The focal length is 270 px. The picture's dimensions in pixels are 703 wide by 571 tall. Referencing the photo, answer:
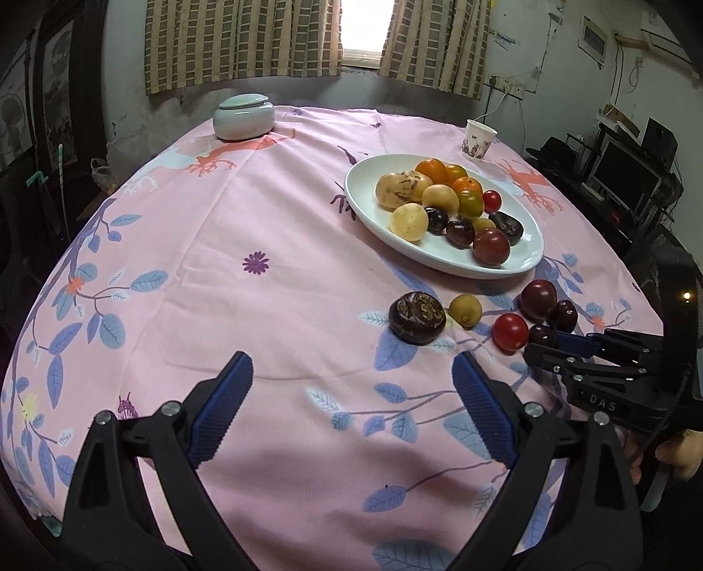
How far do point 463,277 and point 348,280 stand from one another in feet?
0.38

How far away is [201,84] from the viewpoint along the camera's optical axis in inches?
33.93

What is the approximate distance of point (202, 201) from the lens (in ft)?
0.97

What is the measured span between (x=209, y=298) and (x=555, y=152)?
59.34 inches

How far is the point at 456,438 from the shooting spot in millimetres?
145

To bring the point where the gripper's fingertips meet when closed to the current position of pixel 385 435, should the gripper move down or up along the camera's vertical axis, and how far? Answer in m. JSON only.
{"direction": "down", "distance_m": 0.060}

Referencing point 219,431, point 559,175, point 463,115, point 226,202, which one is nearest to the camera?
point 219,431

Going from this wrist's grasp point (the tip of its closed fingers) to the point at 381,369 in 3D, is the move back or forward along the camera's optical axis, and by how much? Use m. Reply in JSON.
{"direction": "forward", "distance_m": 0.048}

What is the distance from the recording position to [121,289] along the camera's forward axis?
0.621ft

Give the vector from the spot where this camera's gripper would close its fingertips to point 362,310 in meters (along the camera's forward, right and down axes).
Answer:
(0.084, 0.009, -0.009)

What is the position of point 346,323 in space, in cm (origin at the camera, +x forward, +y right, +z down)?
(20.4, -0.3, 3.4)

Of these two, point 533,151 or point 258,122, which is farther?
point 533,151

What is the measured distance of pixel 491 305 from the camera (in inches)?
9.08

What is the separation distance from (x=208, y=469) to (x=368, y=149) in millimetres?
510

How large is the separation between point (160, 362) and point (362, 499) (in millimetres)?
163

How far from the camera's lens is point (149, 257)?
0.22 metres

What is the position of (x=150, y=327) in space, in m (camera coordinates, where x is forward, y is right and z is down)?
(0.172, -0.163, 0.040)

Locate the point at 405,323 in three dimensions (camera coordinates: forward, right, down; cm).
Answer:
(18.8, 3.8, 3.2)

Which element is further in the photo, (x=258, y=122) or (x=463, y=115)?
(x=463, y=115)

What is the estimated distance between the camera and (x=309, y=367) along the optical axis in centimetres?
17.3

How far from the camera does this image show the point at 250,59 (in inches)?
29.49

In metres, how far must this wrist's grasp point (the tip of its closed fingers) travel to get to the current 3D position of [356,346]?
0.06

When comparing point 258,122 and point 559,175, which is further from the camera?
point 559,175

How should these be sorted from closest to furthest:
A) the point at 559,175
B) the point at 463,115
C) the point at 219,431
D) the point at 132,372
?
the point at 219,431
the point at 132,372
the point at 559,175
the point at 463,115

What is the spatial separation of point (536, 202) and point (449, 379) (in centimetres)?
41.3

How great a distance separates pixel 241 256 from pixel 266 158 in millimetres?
240

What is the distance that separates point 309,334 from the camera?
0.19 m
